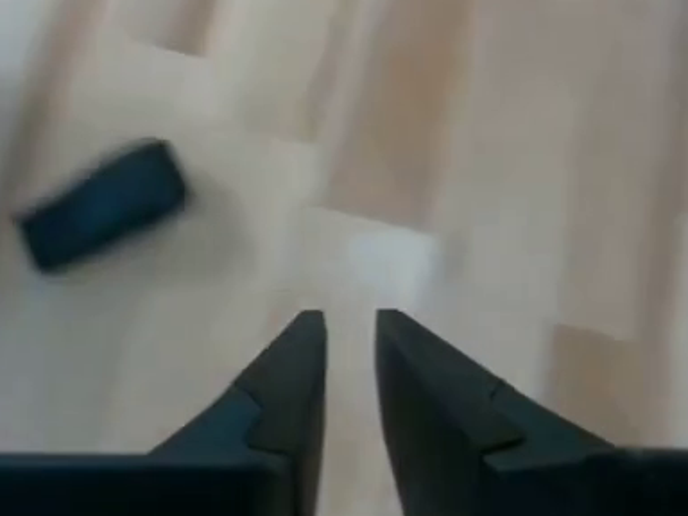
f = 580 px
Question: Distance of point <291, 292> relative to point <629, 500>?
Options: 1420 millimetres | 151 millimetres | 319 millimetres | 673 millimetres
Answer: 151 millimetres

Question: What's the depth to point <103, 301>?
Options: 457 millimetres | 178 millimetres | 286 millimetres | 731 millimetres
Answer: 178 millimetres

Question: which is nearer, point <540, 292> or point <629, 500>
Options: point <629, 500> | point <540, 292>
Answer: point <629, 500>

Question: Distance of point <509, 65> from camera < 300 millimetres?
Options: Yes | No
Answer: Yes

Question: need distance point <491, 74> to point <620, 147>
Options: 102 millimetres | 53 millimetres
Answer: 53 millimetres

